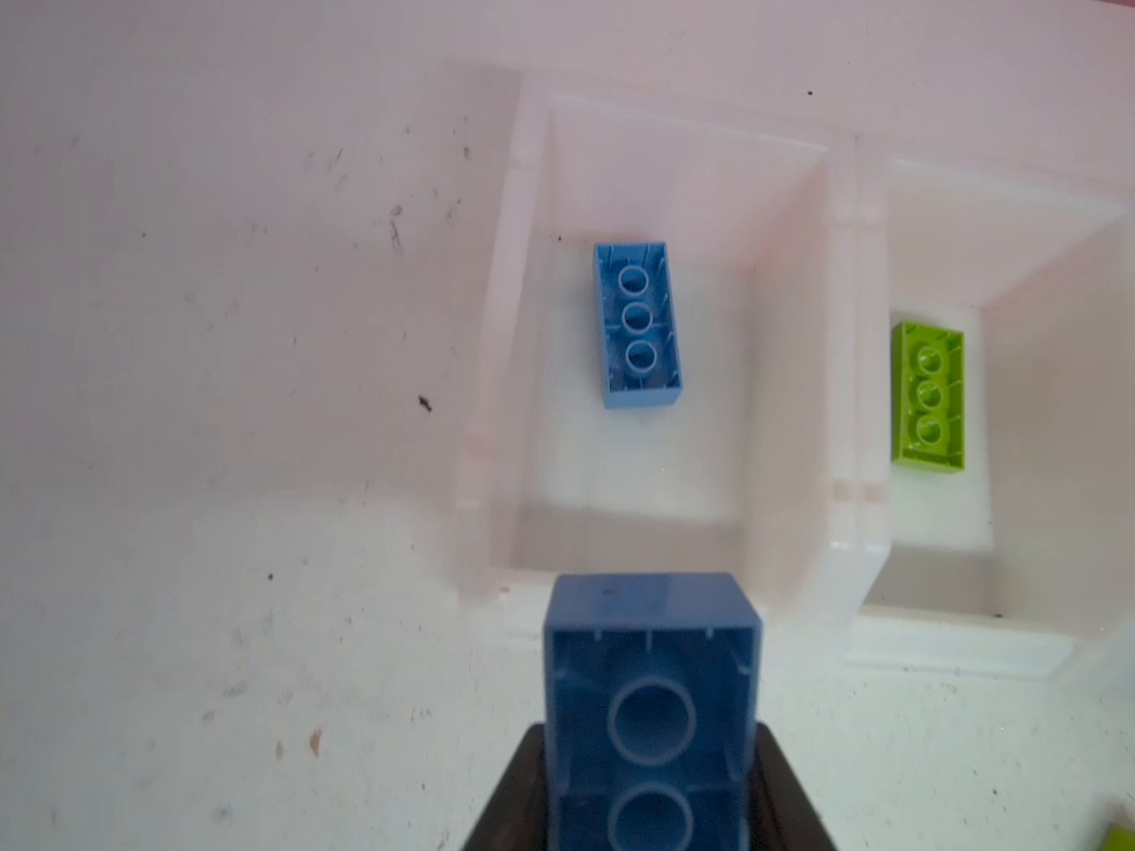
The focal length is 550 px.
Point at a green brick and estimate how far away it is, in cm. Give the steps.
Location: (925, 348)
Endpoints: (927, 325), (928, 469)
Size in the image = √((928 - 927)² + (469 - 325)²) = 144 px
True size ≈ 6.5 cm
Depth = focal length × true size / size in the image = 550 × 6.5 / 144 = 24.8 cm
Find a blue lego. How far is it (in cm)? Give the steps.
Location: (652, 642)
Endpoints: (546, 760), (752, 760)
Size in the image = 752 - 546 = 206 px
True size ≈ 2.8 cm
Depth = focal length × true size / size in the image = 550 × 2.8 / 206 = 7.5 cm
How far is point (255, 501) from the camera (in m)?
0.22
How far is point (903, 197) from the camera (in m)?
0.21
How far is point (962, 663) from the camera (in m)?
0.21
